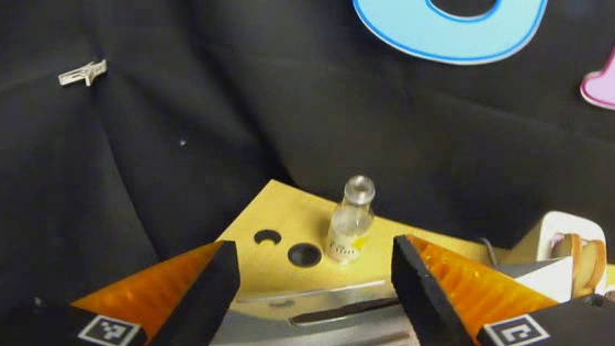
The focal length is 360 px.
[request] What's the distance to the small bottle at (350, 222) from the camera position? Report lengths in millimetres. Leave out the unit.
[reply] 491
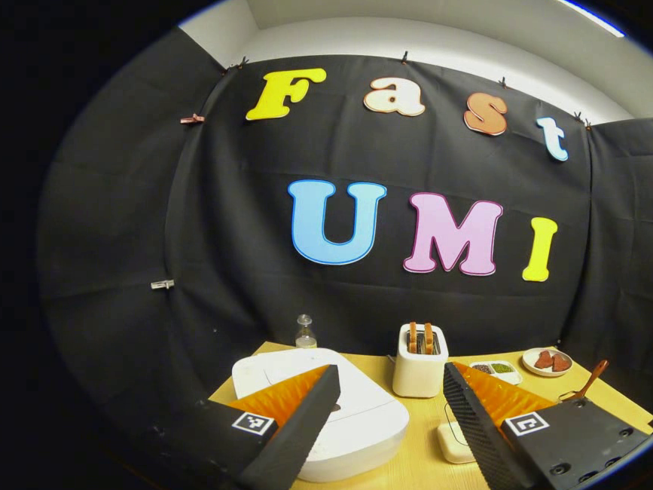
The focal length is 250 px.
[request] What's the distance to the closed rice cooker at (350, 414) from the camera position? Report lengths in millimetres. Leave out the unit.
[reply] 266
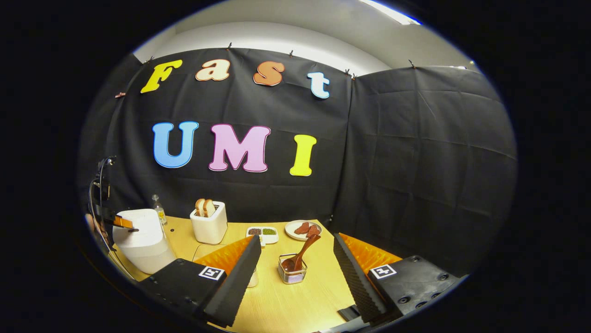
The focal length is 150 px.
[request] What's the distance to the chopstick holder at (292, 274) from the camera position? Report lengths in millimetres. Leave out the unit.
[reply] 332
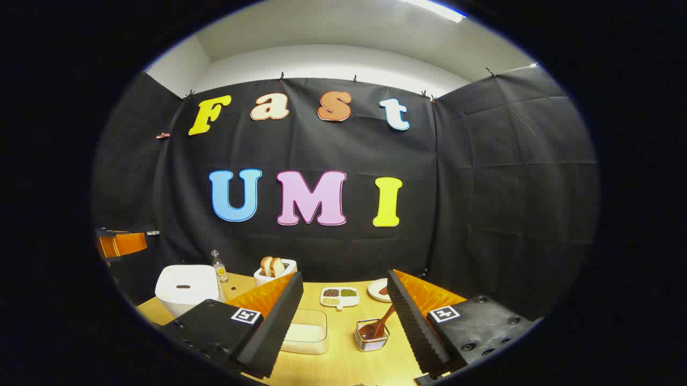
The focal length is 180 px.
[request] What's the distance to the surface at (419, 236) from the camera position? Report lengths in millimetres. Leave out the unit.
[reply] 998
